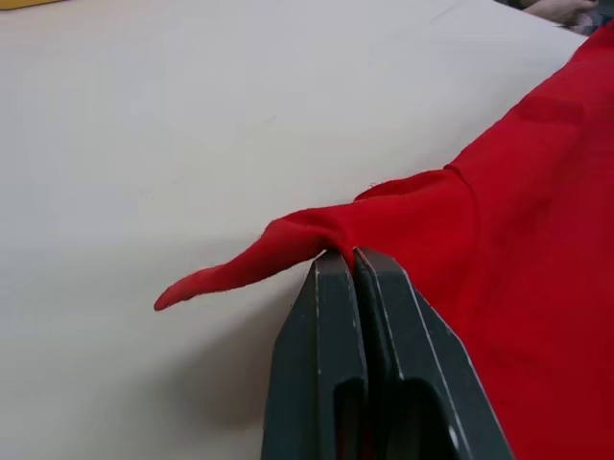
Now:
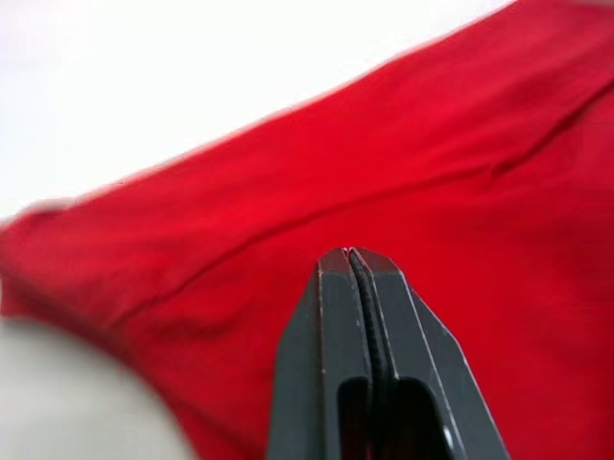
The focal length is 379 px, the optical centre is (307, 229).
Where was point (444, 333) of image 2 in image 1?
on the gripper
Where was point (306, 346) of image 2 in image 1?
on the gripper
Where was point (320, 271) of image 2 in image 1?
on the gripper
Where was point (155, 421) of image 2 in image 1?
out of view
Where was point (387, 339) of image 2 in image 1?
on the gripper
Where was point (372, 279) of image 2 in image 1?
on the gripper
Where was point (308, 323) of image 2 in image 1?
on the gripper
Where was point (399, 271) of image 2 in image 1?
on the gripper
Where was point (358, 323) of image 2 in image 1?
on the gripper
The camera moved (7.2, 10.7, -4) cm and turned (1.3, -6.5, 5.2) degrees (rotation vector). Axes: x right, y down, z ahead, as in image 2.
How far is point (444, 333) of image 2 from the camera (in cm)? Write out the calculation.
Match in image 1: it moves with the camera, so can't triangulate
Depth ≈ 6.4 cm
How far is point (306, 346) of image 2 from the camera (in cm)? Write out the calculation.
Match in image 1: it moves with the camera, so can't triangulate
Depth ≈ 6.1 cm
